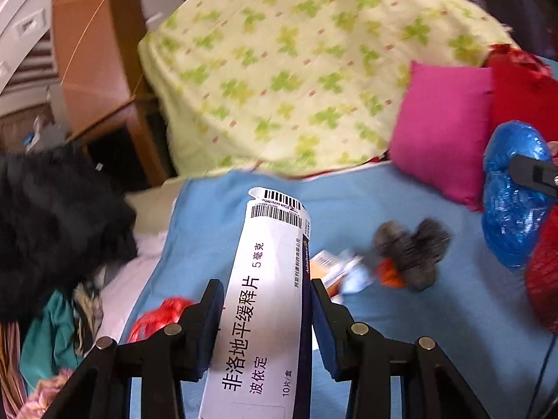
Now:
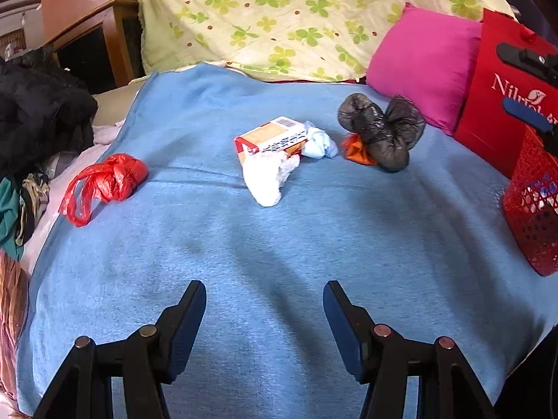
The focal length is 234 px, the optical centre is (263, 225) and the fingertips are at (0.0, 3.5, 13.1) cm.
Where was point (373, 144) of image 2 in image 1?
[406, 270]
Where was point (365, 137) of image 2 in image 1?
[399, 264]
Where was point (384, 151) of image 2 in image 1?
[416, 276]
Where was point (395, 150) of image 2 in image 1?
[425, 273]
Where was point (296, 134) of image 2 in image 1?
[336, 272]
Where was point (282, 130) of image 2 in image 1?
[324, 273]
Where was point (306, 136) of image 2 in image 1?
[345, 271]
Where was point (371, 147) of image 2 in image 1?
[404, 274]
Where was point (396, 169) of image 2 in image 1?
[426, 286]
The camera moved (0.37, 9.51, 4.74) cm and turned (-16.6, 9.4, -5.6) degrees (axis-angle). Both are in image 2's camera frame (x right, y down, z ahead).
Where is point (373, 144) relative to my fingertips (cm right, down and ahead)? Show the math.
Match in image 1: (406, 270)
Lens distortion: too large to triangulate
Depth ~ 25.5 cm
Right of the camera ~ 13.7 cm
Down from the camera ~ -10.0 cm
Offset = (right, down, depth) - fingertips = (13.7, -10.0, 25.5) - (0.0, 3.5, 13.1) = (13.7, -13.5, 12.4) cm
Between the fingers? no
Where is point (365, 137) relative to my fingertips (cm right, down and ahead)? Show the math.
Match in image 1: (399, 264)
Lens distortion: too large to triangulate
Depth ~ 25.9 cm
Right of the camera ~ 12.9 cm
Down from the camera ~ -10.9 cm
Offset = (right, down, depth) - fingertips = (12.9, -10.9, 25.9) - (0.0, 3.5, 13.1) = (12.9, -14.4, 12.8) cm
Between the fingers? no
